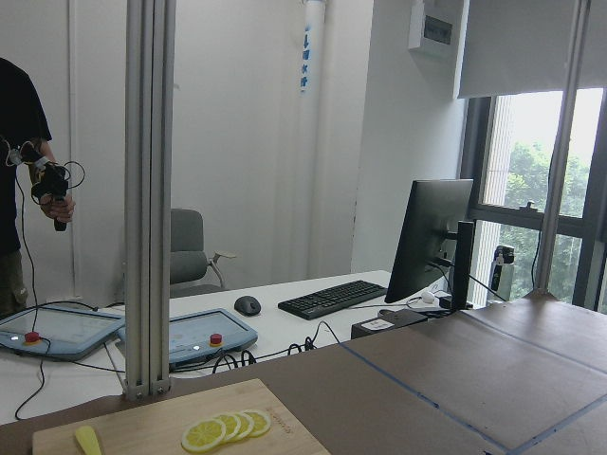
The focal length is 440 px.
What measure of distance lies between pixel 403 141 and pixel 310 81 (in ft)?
2.18

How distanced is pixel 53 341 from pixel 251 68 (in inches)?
86.46

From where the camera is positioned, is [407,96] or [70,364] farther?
[407,96]

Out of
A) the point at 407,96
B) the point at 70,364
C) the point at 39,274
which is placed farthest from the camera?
the point at 407,96

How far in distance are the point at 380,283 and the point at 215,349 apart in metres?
0.85

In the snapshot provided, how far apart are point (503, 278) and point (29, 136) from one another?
5.339ft

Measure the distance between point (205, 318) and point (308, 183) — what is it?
5.515ft

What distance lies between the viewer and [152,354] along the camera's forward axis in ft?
2.25

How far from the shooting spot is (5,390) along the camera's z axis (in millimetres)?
875

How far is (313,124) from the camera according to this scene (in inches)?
106.91

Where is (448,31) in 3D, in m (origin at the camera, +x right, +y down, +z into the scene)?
(0.879, -1.210, 2.686)

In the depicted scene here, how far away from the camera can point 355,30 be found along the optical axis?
2.46 m

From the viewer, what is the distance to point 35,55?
2.12 m

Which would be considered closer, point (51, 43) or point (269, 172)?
point (51, 43)

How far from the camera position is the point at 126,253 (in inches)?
25.55

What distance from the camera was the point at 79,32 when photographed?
220.7cm

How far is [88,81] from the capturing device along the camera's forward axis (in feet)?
7.44

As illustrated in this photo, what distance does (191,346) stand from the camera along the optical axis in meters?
1.05

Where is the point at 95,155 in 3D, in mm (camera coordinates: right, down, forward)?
(-1112, -395, 2349)

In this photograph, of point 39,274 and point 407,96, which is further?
point 407,96

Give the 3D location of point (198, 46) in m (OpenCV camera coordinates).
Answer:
(-0.615, -1.070, 2.574)

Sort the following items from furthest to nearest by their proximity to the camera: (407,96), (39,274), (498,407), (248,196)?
(248,196) → (407,96) → (39,274) → (498,407)

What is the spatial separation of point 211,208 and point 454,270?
1.85 metres
